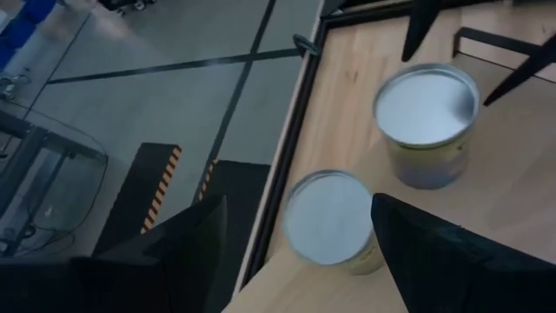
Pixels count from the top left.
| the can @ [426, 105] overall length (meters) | 0.11 |
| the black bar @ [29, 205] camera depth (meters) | 2.05 |
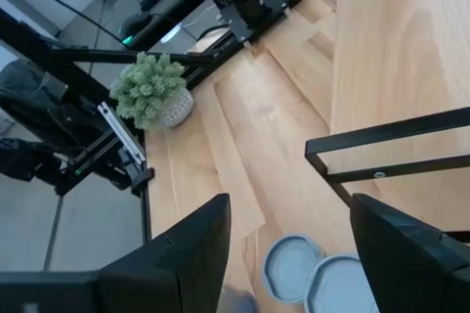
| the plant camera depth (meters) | 0.57 |
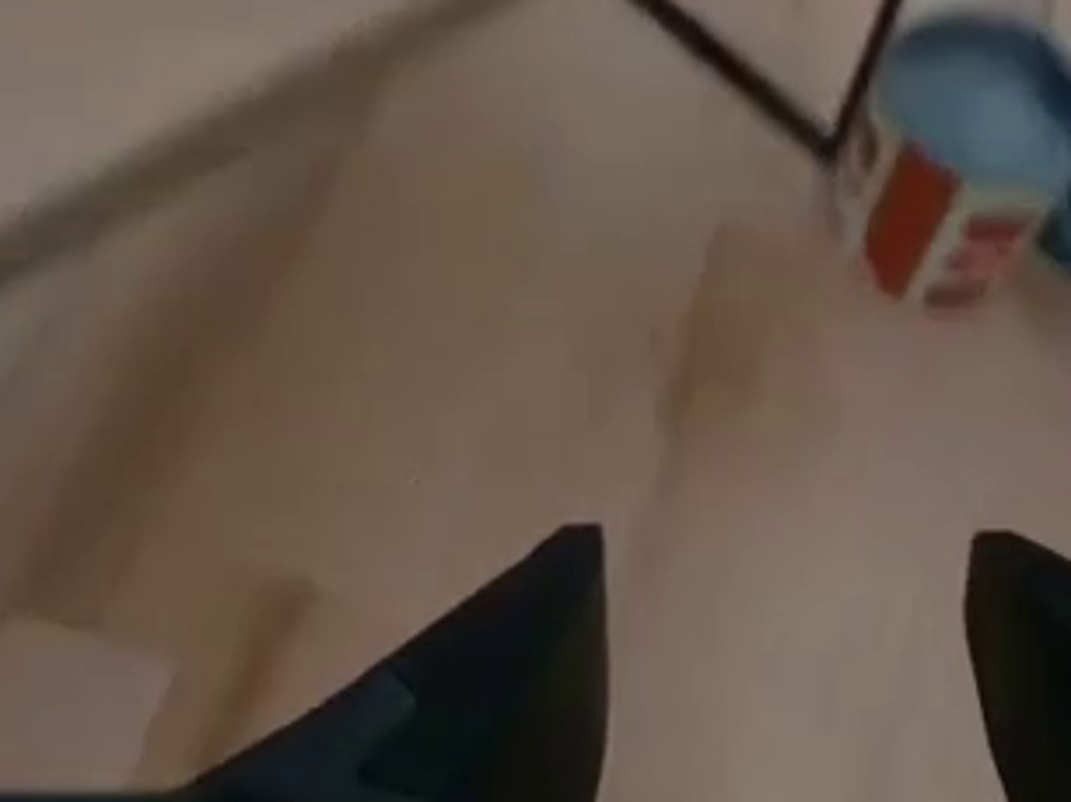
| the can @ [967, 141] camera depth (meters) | 0.30 |
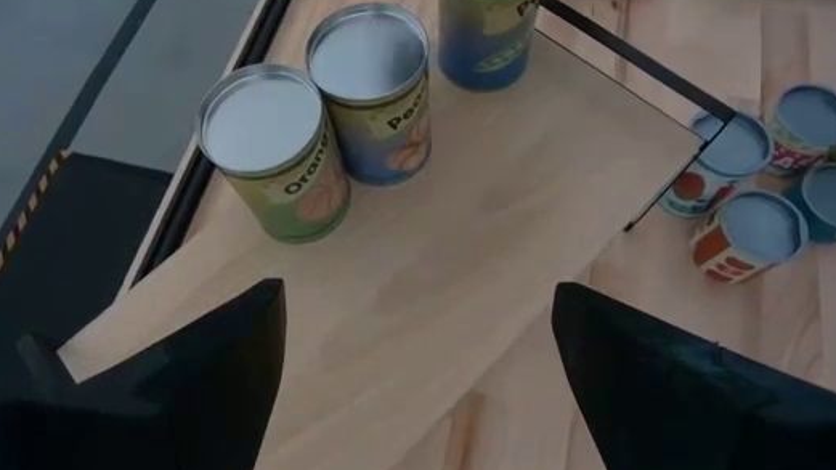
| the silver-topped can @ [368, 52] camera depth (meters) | 0.28 |
